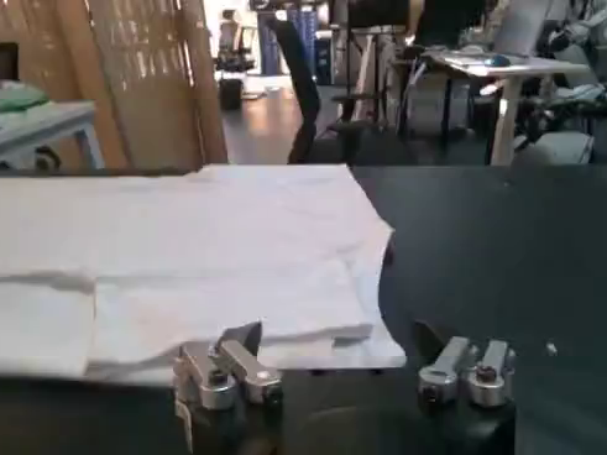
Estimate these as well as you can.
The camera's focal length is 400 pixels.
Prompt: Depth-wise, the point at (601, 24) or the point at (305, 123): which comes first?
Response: the point at (305, 123)

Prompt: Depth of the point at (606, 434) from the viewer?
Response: 0.20 m

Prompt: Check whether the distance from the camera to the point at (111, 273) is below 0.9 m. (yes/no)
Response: yes

